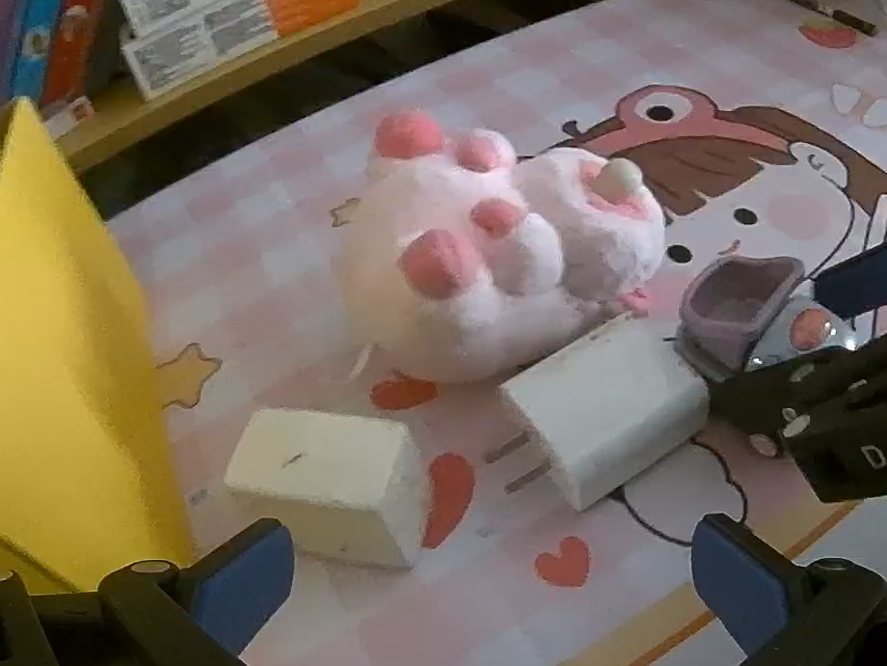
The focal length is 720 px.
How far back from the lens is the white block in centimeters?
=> About 19.0cm from the camera.
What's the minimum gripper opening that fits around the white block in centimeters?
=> It measures about 6.1cm.
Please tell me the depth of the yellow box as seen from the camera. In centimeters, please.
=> It's roughly 16.7cm from the lens.
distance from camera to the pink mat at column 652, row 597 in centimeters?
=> Estimated at 19.6cm.
